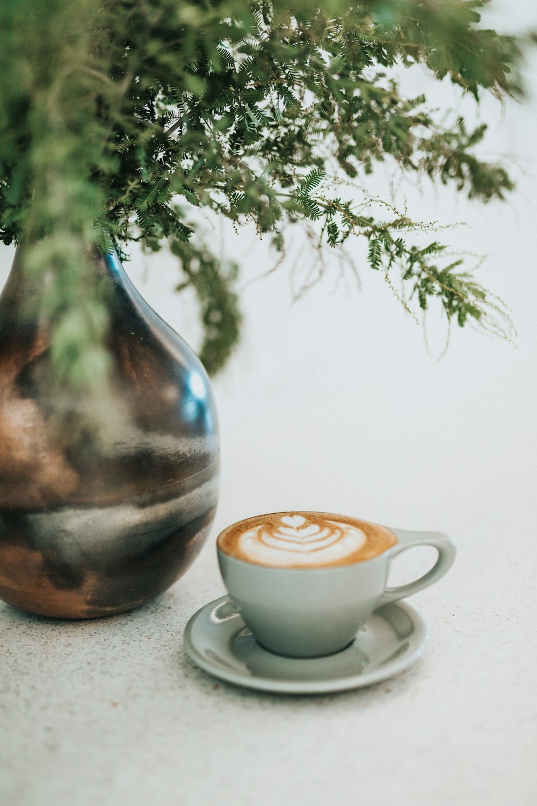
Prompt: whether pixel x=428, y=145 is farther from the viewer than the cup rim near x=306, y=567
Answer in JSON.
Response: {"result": true}

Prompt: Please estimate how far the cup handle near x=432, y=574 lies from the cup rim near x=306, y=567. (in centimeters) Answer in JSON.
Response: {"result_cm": 9.8}

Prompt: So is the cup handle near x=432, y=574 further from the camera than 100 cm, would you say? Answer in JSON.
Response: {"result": false}

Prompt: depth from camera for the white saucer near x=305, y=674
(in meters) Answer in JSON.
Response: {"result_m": 0.618}

